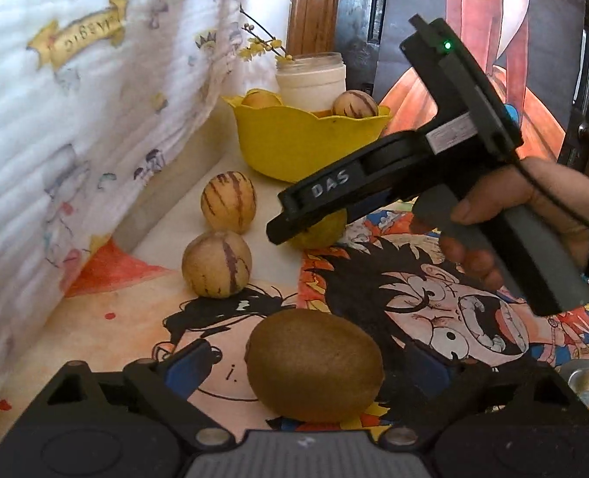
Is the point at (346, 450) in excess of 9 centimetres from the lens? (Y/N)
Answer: N
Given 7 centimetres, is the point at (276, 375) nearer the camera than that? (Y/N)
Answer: N
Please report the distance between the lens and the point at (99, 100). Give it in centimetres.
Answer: 13.1 centimetres
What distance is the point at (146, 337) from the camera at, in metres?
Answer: 0.171 metres
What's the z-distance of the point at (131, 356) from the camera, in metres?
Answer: 0.158 metres
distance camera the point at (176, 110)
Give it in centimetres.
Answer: 23.7 centimetres
